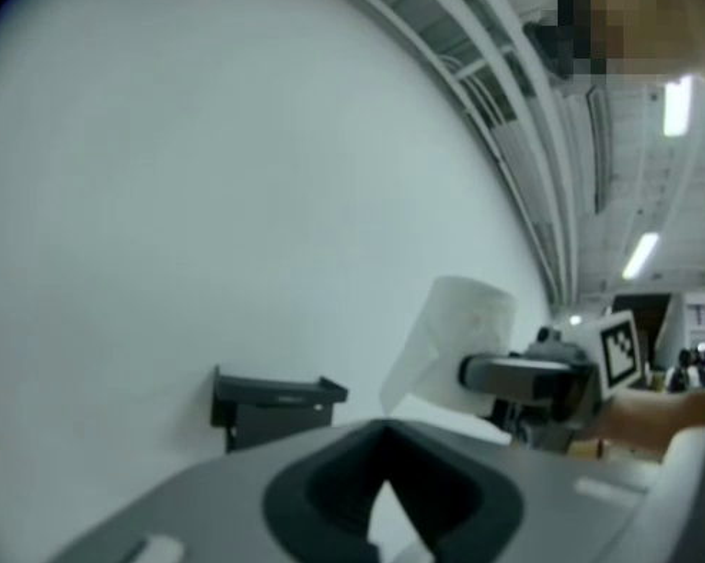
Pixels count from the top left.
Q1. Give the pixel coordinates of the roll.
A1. (454, 340)

